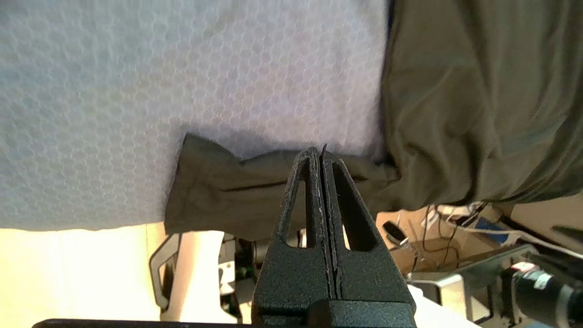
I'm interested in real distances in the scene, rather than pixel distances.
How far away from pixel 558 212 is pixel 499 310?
0.798 metres

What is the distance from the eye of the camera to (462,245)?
4.249 feet

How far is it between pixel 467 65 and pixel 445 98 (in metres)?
0.031

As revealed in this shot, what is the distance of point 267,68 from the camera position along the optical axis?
0.639ft

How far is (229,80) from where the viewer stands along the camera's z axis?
0.615ft

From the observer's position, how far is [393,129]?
0.249 metres

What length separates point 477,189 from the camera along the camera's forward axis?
31.8 centimetres

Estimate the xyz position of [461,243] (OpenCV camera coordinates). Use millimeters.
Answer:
(746, 327, 1291)

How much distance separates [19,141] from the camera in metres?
0.167

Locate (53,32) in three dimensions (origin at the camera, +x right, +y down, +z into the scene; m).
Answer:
(-0.115, -0.067, 0.143)

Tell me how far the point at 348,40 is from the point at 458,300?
18.25 inches

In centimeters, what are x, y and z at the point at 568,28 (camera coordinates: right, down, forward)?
(27.1, -13.8, 28.7)

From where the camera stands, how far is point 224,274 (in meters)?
0.727

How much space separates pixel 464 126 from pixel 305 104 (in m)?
0.163

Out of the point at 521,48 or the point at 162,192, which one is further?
the point at 521,48

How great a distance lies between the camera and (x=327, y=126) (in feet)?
0.765

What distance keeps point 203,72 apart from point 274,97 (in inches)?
2.00

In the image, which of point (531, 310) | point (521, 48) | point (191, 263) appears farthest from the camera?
point (191, 263)

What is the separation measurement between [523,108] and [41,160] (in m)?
0.419

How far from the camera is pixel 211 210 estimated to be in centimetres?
22.3

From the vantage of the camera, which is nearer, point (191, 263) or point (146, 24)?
point (146, 24)

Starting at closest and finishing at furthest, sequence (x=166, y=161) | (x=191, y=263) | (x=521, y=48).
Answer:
(x=166, y=161) → (x=521, y=48) → (x=191, y=263)
